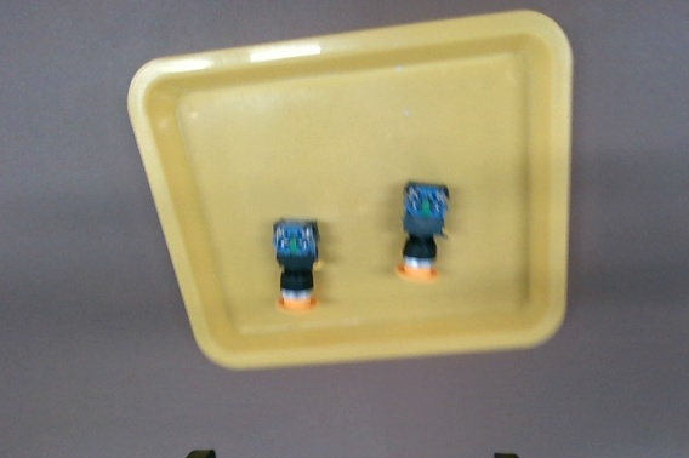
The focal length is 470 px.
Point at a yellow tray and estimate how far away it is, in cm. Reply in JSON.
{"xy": [365, 109], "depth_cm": 37.6}
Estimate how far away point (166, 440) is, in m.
0.51
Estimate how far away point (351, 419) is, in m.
0.49
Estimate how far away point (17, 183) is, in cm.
40.8
